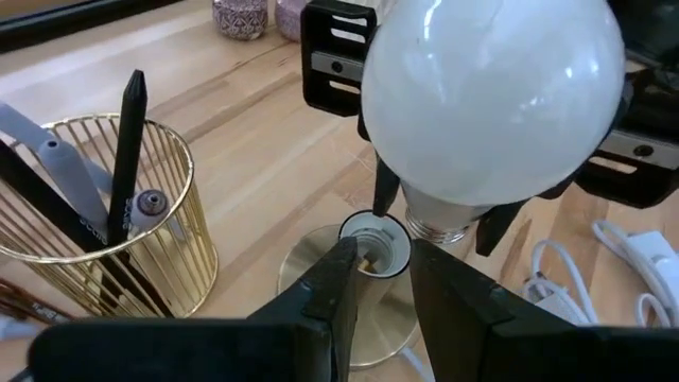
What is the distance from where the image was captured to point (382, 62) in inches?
3.12

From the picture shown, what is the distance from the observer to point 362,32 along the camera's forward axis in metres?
0.158

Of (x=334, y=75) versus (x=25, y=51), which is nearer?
(x=334, y=75)

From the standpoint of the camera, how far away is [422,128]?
0.078 m

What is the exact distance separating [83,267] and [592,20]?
0.174 metres

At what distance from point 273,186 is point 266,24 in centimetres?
22.5

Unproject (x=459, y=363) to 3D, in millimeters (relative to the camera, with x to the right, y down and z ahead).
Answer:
(24, 34, 68)

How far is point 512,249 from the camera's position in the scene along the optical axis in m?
0.290

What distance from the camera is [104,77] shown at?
318mm

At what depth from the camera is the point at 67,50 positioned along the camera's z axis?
33.1cm

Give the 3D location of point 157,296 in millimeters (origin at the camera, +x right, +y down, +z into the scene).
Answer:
(-95, 53, 176)

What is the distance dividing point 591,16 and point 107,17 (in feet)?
1.497

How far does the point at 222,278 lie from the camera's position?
0.751ft

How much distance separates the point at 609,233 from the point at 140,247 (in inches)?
14.94

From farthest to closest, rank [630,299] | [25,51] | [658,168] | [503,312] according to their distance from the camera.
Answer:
[25,51], [630,299], [658,168], [503,312]

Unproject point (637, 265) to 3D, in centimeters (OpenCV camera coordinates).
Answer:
(25.6, 6.2, 29.5)

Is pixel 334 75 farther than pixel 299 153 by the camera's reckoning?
No

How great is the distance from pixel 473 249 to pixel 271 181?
0.176m

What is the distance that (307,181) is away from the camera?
29.1 centimetres

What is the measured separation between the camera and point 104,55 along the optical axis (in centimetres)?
33.6

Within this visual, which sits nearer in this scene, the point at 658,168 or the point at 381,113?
the point at 381,113

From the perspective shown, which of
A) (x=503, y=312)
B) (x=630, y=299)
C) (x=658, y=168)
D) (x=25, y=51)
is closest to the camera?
(x=503, y=312)

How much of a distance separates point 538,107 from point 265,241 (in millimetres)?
211
